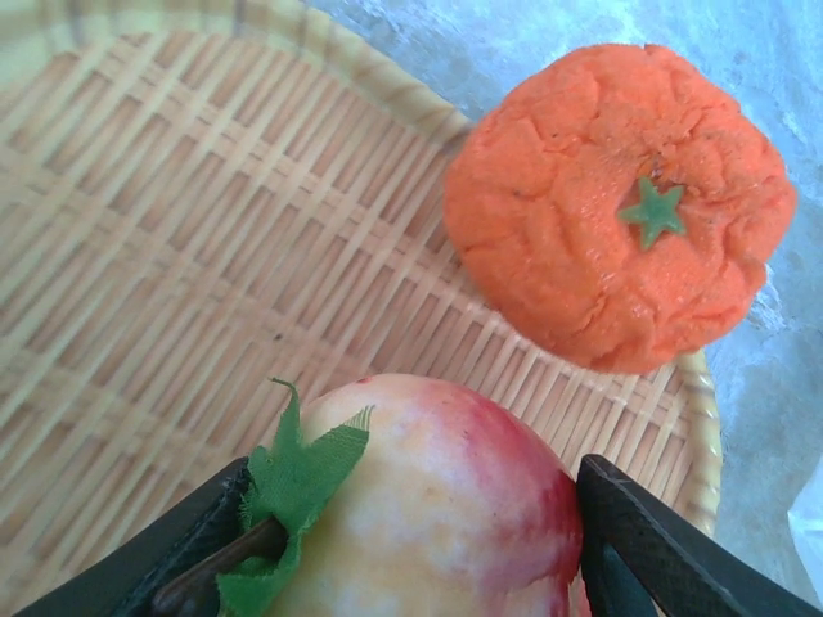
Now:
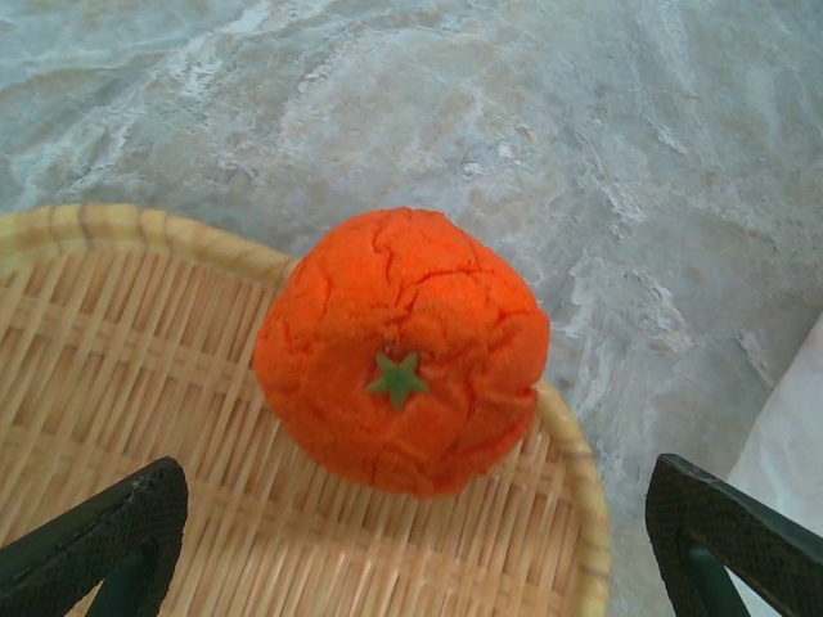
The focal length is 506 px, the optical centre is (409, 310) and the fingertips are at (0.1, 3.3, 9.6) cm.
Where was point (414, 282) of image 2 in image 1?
[700, 106]
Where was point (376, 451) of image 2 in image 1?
[617, 285]
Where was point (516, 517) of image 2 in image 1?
[623, 442]
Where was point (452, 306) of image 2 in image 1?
[738, 142]
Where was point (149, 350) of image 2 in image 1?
[275, 169]
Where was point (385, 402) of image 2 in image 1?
[632, 235]
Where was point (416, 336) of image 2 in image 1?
[694, 164]
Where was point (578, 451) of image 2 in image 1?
[701, 386]
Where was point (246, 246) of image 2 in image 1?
[410, 79]
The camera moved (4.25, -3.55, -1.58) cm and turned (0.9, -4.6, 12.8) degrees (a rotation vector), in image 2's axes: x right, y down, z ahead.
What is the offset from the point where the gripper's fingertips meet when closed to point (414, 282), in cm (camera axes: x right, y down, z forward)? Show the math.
In image 1: (700, 106)
Lens distortion: small
With the camera's turn undone = (700, 106) rotated by (-0.9, 4.6, -12.8) degrees = (699, 40)
Disparity in x = 699 − 414 = 285 px
Pixels from centre = 699 − 409 = 290 px
Depth = (focal length × move right − pixels from centre × move ahead) / disparity = (506 × 4.25 − 290 × (-1.58)) / 285 = (2150.5 − (-458.2)) / 285 = 2608.7 / 285 = 9.2 cm
Right of the camera = (x − centre x) × depth / focal length = (414 − 409) × 9.2 / 506 = 0.1 cm
Down from the camera = (y − centre y) × depth / focal length = (282 − 310) × 9.2 / 506 = -0.5 cm
Offset = (right, down, depth) − fingertips = (0.1, -0.5, 9.2) − (0.1, 3.3, 9.6) = (0.0, -3.8, -0.4) cm
Would closing now pinch that exact spot? no
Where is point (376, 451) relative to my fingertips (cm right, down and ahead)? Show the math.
In image 1: (617, 285)
Lens distortion: small
With the camera's turn undone = (617, 285) rotated by (-0.9, 4.6, -12.8) degrees = (655, 240)
Disparity in x = 655 − 376 = 279 px
Pixels from centre = 655 − 409 = 246 px
Depth = (focal length × move right − pixels from centre × move ahead) / disparity = (506 × 4.25 − 246 × (-1.58)) / 279 = (2150.5 − (-388.68)) / 279 = 2539.18 / 279 = 9.1 cm
Right of the camera = (x − centre x) × depth / focal length = (376 − 409) × 9.1 / 506 = -0.6 cm
Down from the camera = (y − centre y) × depth / focal length = (451 − 310) × 9.1 / 506 = 2.5 cm
Offset = (right, down, depth) − fingertips = (-0.6, 2.5, 9.1) − (0.1, 3.3, 9.6) = (-0.7, -0.8, -0.5) cm
Would closing now pinch that exact spot? yes
